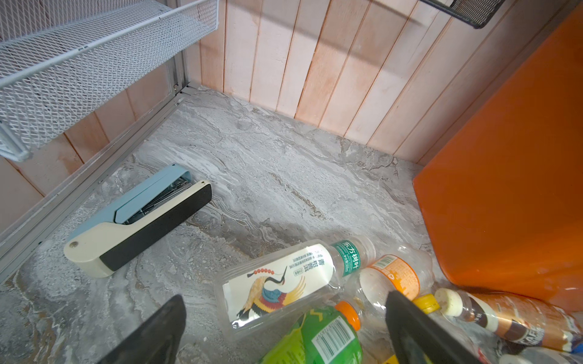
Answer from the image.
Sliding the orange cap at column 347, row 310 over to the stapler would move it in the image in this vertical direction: up.
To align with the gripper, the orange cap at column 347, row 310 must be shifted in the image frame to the left.
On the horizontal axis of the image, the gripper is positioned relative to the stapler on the right.
